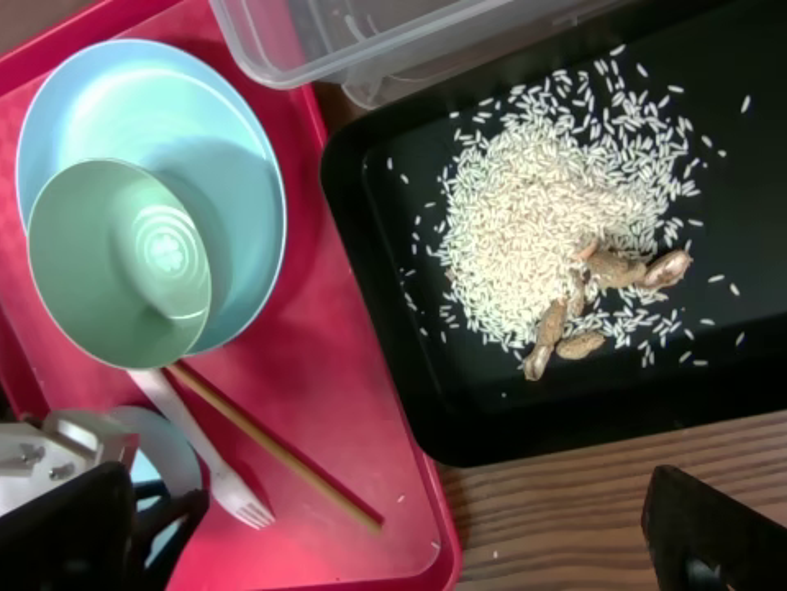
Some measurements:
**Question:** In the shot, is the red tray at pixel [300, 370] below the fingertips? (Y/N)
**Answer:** N.

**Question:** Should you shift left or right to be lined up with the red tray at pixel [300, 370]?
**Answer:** I'm going with left.

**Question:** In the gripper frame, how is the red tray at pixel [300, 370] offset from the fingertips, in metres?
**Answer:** The TCP reaches the red tray at pixel [300, 370] after a tool-frame translation of 0.057 m to the left, 0.112 m down and 0.214 m forward.

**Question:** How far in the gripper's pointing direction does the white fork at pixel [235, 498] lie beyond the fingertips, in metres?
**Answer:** Around 0.207 m forward.

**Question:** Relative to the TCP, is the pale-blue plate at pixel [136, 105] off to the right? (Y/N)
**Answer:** N.

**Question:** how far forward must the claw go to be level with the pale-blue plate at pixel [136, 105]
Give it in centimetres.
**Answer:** 25.8 cm more.

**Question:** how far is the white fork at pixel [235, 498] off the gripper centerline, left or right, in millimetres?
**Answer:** Estimate: 109 mm to the left.

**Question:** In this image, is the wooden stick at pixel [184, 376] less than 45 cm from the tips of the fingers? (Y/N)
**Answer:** Y.

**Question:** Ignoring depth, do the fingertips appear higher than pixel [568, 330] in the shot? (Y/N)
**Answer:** N.

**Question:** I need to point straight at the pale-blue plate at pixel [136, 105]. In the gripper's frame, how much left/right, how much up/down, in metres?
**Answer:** It's 0.150 m to the left and 0.043 m up in the gripper's frame.

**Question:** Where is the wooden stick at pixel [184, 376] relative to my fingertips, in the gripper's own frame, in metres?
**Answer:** The hand-frame displacement from the fingertips to the wooden stick at pixel [184, 376] is 0.138 m to the left, 0.126 m down and 0.227 m forward.

